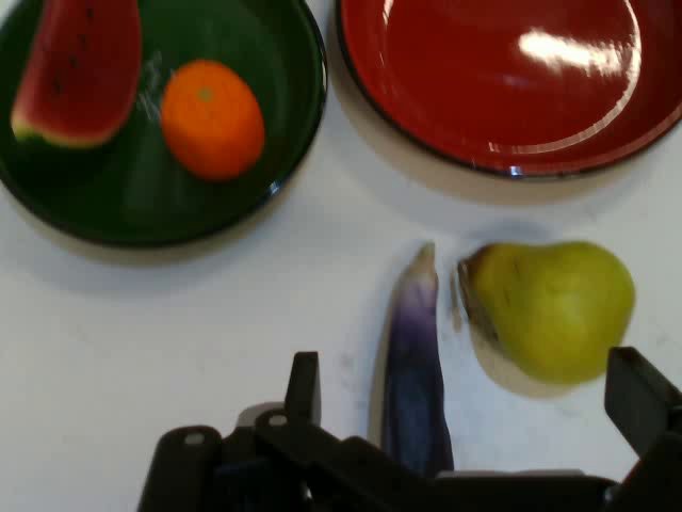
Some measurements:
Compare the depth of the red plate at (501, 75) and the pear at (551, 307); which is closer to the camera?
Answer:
pear
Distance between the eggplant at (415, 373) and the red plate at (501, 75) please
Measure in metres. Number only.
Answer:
0.215
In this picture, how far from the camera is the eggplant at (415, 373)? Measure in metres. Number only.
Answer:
0.350
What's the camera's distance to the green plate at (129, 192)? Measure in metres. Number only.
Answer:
0.420
